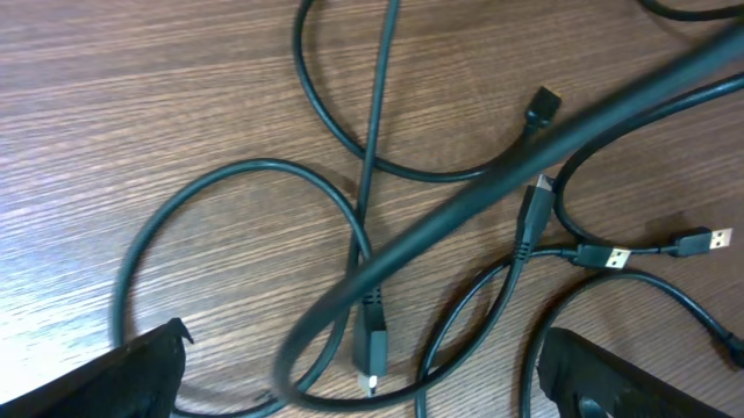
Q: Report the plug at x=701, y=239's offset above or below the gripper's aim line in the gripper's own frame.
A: Move the gripper 3.5 centimeters down.
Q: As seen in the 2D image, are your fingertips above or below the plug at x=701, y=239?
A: In the 2D image, the fingertips are below the plug at x=701, y=239.
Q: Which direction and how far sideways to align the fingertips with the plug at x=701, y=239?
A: My estimate is 19.2 centimeters right.
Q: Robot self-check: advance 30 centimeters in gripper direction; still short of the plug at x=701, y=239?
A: No
